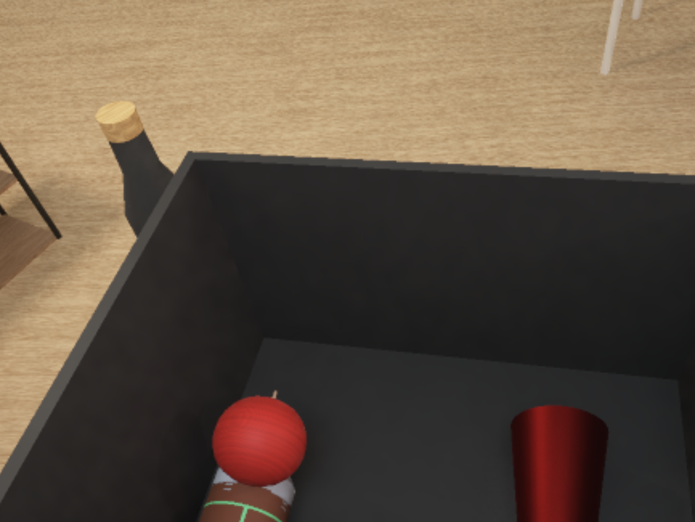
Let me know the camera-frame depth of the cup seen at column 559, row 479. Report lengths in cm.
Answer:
Roughly 43.2 centimeters.
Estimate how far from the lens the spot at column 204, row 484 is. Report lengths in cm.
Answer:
Roughly 52.8 centimeters.
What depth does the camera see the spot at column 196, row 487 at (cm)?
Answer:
Roughly 51.4 centimeters.
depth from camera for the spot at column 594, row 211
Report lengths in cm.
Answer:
Roughly 43.3 centimeters.
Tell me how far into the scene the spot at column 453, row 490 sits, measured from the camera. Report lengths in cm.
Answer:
Roughly 50.5 centimeters.
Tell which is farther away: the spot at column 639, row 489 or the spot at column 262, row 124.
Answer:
The spot at column 262, row 124.
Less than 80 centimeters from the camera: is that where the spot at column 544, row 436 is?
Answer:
Yep.
